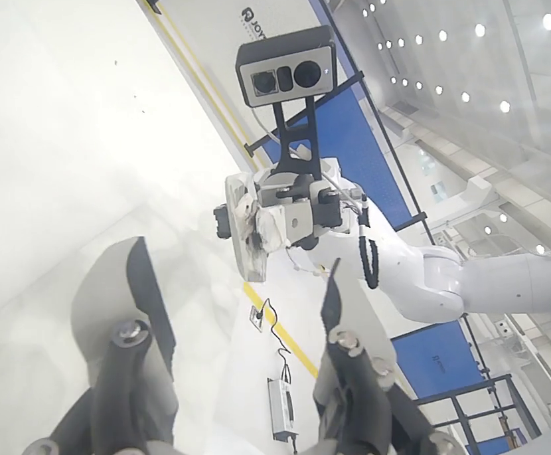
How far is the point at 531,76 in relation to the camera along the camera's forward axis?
4.800 meters

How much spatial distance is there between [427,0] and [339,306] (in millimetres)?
7378

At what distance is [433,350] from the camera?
143.34 inches

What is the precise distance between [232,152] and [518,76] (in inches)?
189.75

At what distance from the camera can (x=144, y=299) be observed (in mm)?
91

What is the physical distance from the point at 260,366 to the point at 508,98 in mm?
6044

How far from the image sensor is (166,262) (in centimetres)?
31.0

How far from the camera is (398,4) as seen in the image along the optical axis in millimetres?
6418

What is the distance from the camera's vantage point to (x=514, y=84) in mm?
5106

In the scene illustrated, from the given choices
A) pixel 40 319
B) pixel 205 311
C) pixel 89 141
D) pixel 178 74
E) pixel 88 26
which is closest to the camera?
pixel 40 319

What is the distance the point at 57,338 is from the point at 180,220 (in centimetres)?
20.9

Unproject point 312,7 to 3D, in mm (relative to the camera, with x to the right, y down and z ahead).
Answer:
(267, -1608, 2485)

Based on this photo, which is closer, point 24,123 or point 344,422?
point 344,422

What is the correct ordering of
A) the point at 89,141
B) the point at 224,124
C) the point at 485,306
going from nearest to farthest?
the point at 89,141, the point at 485,306, the point at 224,124

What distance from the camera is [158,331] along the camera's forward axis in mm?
88

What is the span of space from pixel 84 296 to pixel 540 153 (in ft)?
22.459

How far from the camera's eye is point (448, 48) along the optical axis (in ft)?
19.694

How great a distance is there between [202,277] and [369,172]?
9.305ft

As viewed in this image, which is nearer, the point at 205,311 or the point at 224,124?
the point at 205,311

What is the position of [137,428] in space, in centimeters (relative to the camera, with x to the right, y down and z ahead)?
(-3.0, 4.3, 6.1)

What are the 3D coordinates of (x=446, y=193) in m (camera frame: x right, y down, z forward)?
(3.217, -0.630, 6.251)

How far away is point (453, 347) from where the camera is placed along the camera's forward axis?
11.781ft
